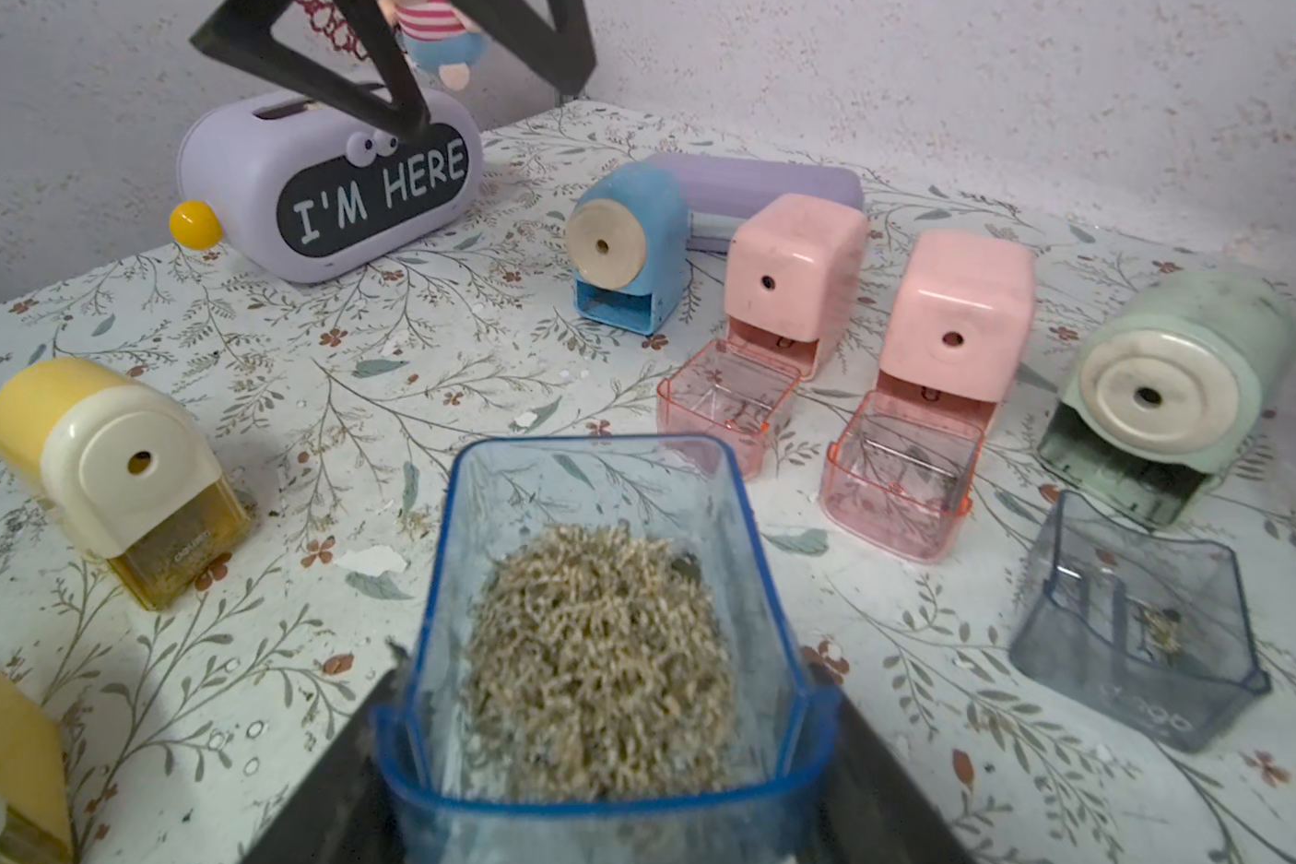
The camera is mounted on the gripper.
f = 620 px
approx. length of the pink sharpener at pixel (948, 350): 0.147 meters
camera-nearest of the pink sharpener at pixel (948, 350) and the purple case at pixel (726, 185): the pink sharpener
